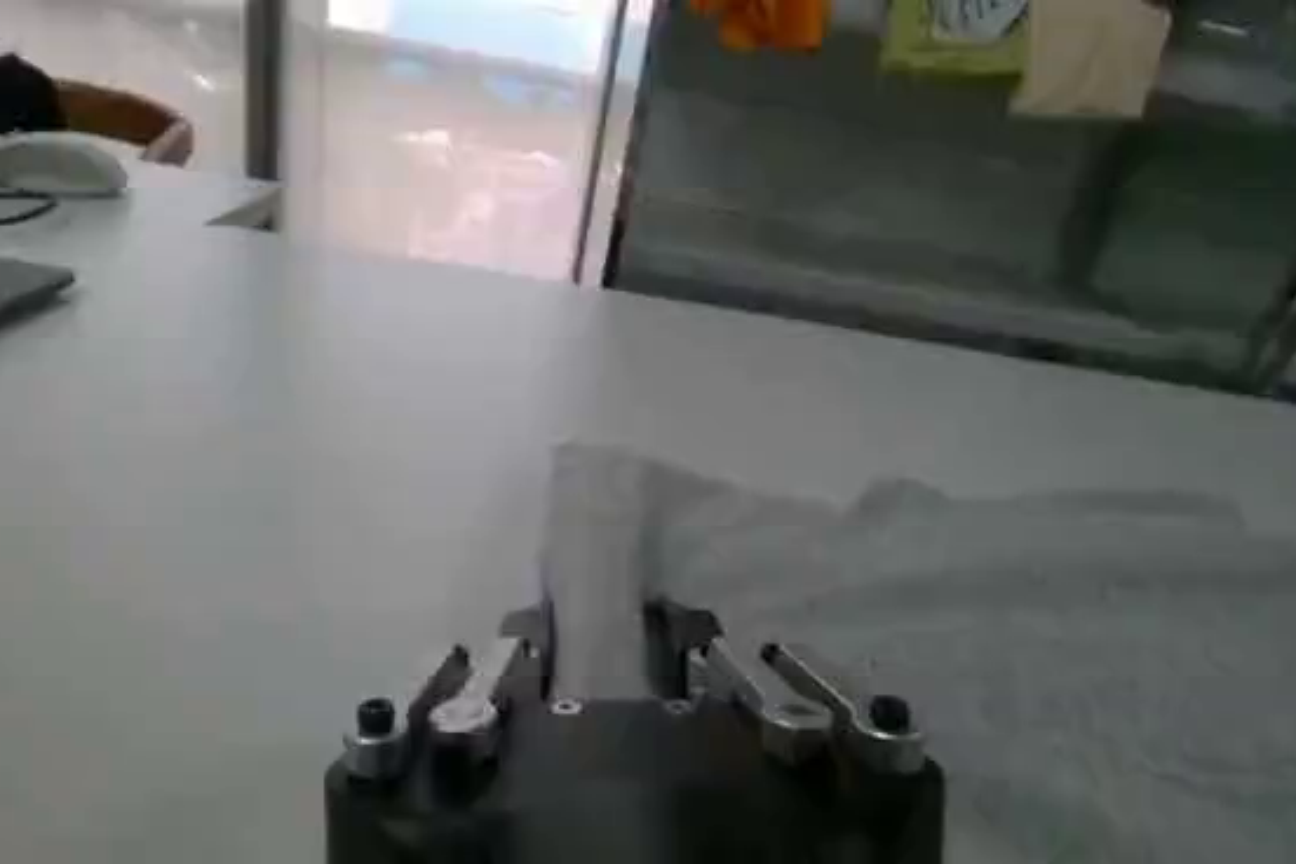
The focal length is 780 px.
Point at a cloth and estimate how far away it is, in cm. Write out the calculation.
Location: (1071, 95)
Edges: (1029, 58), (1160, 58)
Span in the image = 1160 - 1029 = 131 px
True span: about 18.1 cm
Distance = focal length * true span / span in the image = 780 * 18.1 / 131 = 107.8 cm
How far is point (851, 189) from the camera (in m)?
1.446
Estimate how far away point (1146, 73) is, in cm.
103.0
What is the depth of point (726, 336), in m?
0.539
